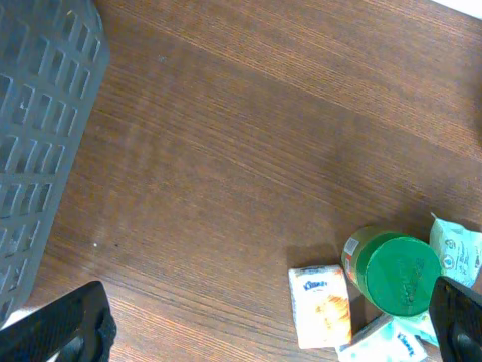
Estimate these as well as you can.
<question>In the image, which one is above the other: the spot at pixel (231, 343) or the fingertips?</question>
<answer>the fingertips</answer>
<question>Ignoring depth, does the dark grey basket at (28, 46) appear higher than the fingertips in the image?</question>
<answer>yes</answer>
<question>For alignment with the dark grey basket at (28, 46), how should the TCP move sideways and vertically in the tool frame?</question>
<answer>16.8 centimeters left; 5.8 centimeters up</answer>
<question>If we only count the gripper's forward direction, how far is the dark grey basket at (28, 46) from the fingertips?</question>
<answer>17.0 centimeters</answer>
